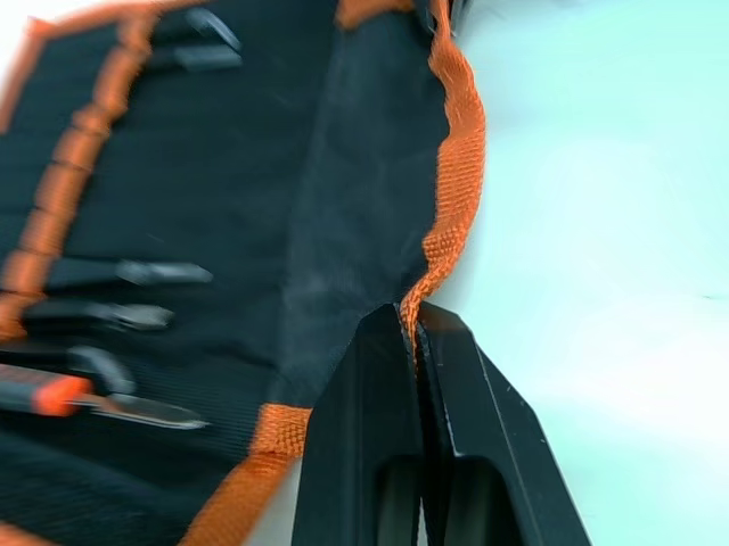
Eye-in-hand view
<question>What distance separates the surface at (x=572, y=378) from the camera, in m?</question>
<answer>Approximately 0.094 meters.</answer>
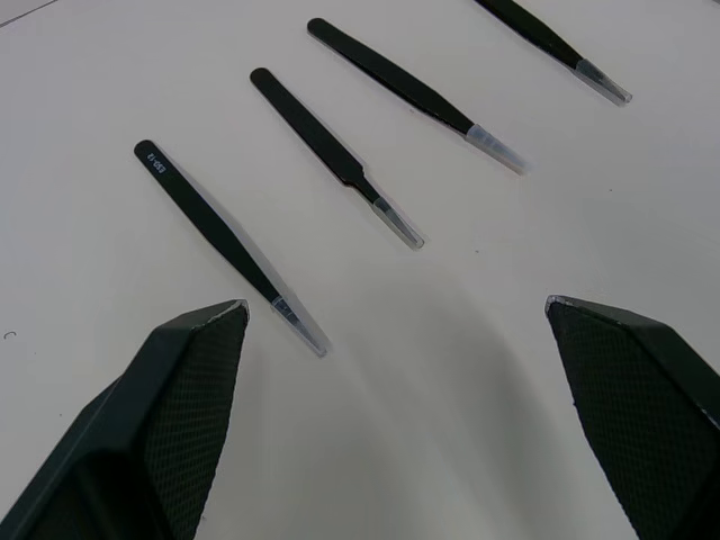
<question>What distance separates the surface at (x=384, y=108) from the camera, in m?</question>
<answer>Approximately 0.173 meters.</answer>
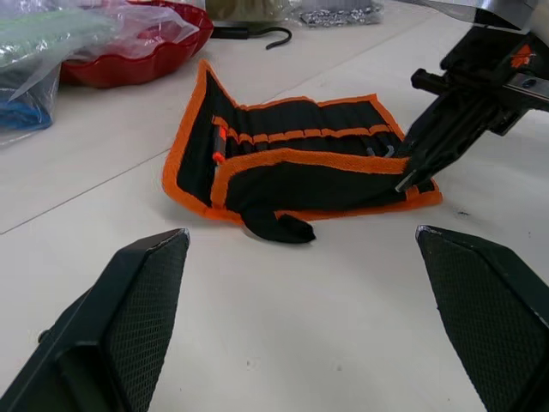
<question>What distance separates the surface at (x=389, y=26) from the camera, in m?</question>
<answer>Approximately 0.566 meters.</answer>
